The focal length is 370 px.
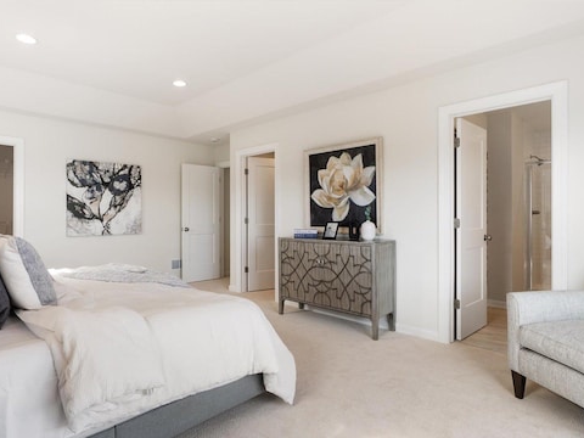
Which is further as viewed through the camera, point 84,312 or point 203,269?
point 203,269

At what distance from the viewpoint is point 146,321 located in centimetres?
158

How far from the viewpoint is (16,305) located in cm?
171

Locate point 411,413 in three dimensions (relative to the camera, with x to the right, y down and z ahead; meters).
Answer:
(0.64, 1.05, 2.09)

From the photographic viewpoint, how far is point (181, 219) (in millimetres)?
5781

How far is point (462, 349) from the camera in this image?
315 cm

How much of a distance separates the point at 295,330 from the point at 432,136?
215 centimetres

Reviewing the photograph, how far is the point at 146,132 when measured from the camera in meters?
5.20

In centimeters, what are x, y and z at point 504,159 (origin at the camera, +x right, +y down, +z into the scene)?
(248, -70, 464)

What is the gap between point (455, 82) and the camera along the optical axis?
10.7 ft

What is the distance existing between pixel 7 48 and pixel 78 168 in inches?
67.3

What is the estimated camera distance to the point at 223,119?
4823 millimetres

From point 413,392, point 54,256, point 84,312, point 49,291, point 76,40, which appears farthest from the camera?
point 54,256

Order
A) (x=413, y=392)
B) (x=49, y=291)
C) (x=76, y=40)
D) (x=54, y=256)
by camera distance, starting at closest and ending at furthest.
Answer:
(x=49, y=291) < (x=413, y=392) < (x=76, y=40) < (x=54, y=256)

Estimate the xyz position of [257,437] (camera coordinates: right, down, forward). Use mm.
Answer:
(-173, 1054, 1788)

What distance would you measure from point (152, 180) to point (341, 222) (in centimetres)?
308

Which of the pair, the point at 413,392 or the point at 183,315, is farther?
the point at 413,392

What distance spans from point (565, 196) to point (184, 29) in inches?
124

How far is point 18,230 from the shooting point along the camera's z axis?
13.6ft

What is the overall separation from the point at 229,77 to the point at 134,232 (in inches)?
103

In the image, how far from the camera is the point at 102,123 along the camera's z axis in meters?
4.69

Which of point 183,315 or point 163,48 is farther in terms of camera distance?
point 163,48

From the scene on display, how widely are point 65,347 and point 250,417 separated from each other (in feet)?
3.48
